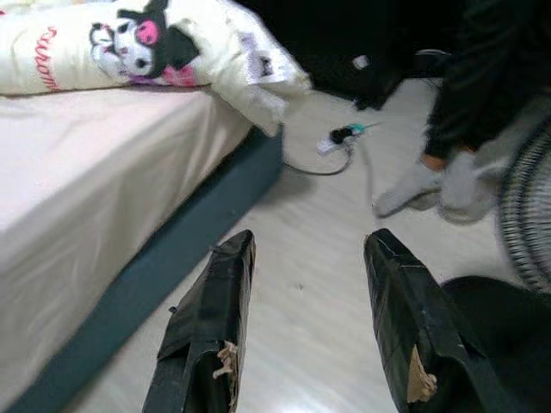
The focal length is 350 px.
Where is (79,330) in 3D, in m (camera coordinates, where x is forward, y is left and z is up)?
(0.651, 0.366, -0.240)

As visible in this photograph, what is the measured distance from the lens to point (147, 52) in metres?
0.609

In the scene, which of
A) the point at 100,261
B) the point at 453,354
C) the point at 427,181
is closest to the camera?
the point at 453,354

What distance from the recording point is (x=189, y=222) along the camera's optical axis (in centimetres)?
78.9

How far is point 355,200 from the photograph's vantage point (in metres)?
1.024

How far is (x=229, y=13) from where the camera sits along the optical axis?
625mm

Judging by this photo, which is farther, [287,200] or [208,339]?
[287,200]

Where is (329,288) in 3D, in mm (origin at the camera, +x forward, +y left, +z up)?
(850, -134, -209)

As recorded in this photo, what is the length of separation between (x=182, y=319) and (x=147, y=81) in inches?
26.43

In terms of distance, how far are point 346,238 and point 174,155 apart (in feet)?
1.666

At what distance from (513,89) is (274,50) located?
24.25 inches

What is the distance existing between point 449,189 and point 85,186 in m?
0.879

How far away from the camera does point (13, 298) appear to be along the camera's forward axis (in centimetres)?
52.2

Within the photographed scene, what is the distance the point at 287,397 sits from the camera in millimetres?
704

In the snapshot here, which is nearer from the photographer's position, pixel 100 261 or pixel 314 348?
pixel 100 261

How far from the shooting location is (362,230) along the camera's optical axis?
3.123 feet

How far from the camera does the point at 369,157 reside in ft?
3.725

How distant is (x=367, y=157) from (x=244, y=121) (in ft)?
1.666

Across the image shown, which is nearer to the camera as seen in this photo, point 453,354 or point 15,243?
point 453,354

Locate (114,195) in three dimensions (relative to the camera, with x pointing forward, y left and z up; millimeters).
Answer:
(592, 274, 13)

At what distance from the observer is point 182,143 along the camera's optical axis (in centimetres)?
66.9

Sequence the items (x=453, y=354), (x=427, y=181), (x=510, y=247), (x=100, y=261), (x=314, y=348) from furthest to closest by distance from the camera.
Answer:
(x=427, y=181) → (x=314, y=348) → (x=100, y=261) → (x=510, y=247) → (x=453, y=354)

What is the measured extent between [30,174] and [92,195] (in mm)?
95
